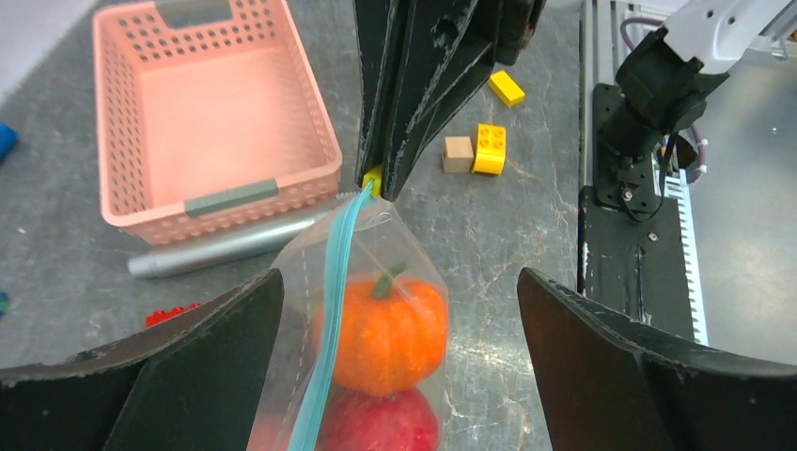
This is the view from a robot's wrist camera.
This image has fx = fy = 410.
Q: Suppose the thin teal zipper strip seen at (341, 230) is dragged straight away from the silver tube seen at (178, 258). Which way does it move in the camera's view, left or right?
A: Right.
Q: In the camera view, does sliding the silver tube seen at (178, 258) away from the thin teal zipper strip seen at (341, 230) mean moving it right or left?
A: Left.
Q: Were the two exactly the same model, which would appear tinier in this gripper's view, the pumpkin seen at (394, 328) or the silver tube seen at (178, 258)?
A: The silver tube.
